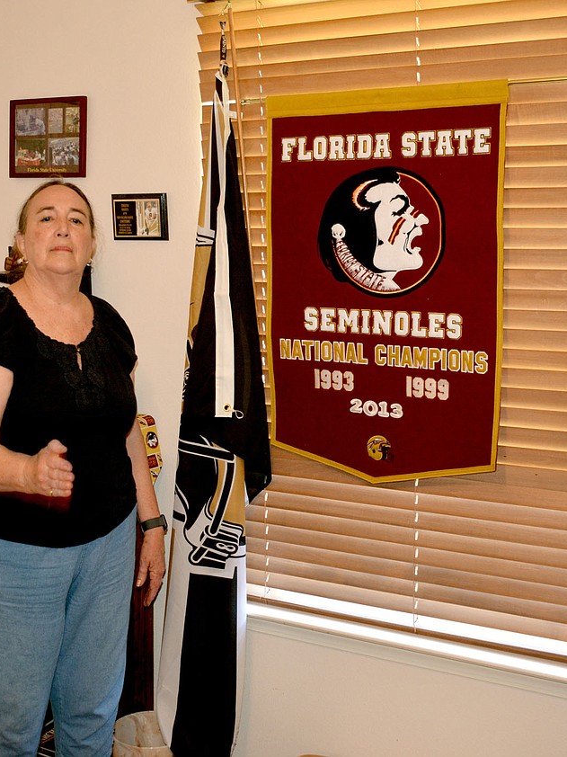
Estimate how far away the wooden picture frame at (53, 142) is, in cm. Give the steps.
Endpoints: (47, 97), (47, 178)
Actual span ≈ 23.0 cm
Span in the image = 178 - 97 = 81 px
Focal length ≈ 840 px
Depth = focal length * actual span / span in the image = 840 * 23.0 / 81 = 238.5 cm
